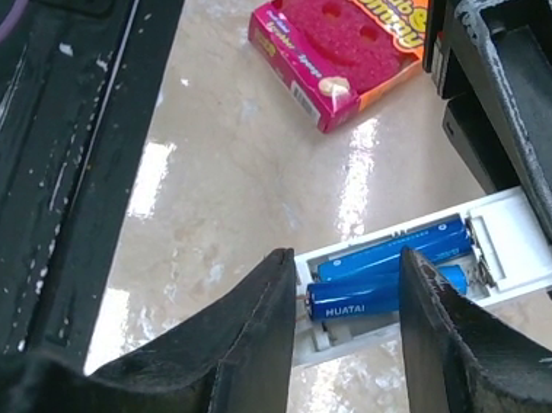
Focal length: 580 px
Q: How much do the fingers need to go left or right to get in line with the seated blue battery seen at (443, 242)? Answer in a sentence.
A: Lining my fingers up with the seated blue battery seen at (443, 242) takes a sideways move of 2.6 cm to the right.
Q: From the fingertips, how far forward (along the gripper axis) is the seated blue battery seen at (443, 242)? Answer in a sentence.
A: The axial distance from the jaws to the seated blue battery seen at (443, 242) is 0.9 cm.
